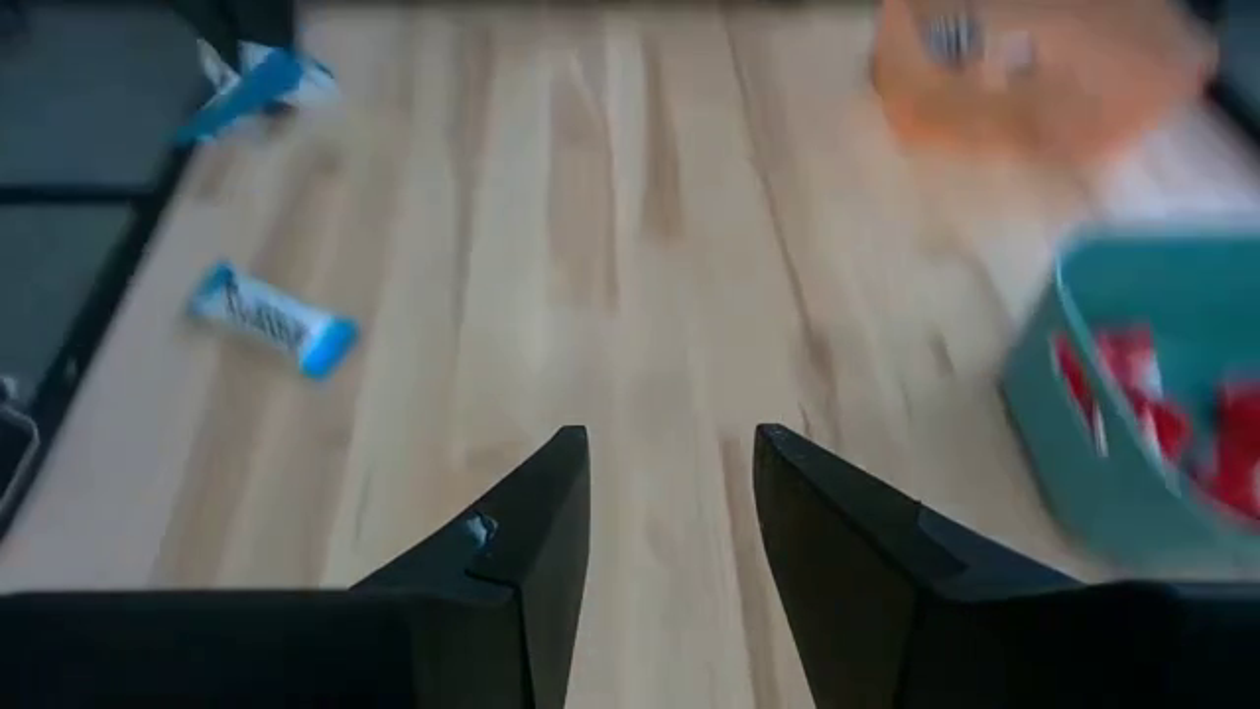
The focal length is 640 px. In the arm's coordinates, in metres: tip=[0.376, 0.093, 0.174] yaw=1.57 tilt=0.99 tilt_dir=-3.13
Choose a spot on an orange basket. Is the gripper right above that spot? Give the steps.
Orange basket: pixel (1038, 77)
Where the gripper would land: (664, 661)
Offset right in the picture ≈ 0.238 m
Offset up in the picture ≈ 0.313 m
Picture right, in the arm's axes = (cos(yaw), sin(yaw)) = (cos(1.57), sin(1.57)) = (0.001, 1.000)
Picture up, in the arm's axes = (-sin(yaw), cos(yaw)) = (-1.000, 0.001)
Move = offset right * picture right + offset up * picture up = 0.238 * (0.001, 1.000) + 0.313 * (-1.000, 0.001) = (-0.313, 0.238) m
Target = tip + move = (0.376, 0.093) + (-0.313, 0.238) = (0.063, 0.331) m
Length of the move = sqrt((-0.313)^2 + 0.238^2) = 0.393 m
Lined up (within 0.02 m)? 0.393 >= 0.02, so no
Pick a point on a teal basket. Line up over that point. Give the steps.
Teal basket: pixel (1166, 282)
Where the gripper would land: (664, 661)
Offset right in the picture ≈ 0.247 m
Offset up in the picture ≈ 0.158 m
Picture right, in the arm's axes = (cos(yaw), sin(yaw)) = (cos(1.57), sin(1.57)) = (0.001, 1.000)
Picture up, in the arm's axes = (-sin(yaw), cos(yaw)) = (-1.000, 0.001)
Move = offset right * picture right + offset up * picture up = 0.247 * (0.001, 1.000) + 0.158 * (-1.000, 0.001) = (-0.158, 0.247) m
Target = tip + move = (0.376, 0.093) + (-0.158, 0.247) = (0.218, 0.340) m
Length of the move = sqrt((-0.158)^2 + 0.247^2) = 0.293 m
Lined up already (within 0.02 m)? 0.293 >= 0.02, so no
